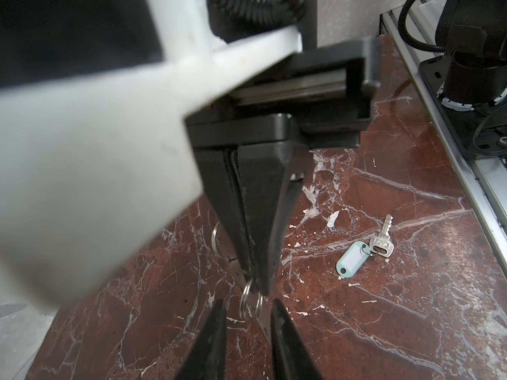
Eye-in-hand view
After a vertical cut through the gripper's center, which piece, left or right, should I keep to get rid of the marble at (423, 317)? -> Left
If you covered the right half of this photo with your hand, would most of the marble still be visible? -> No
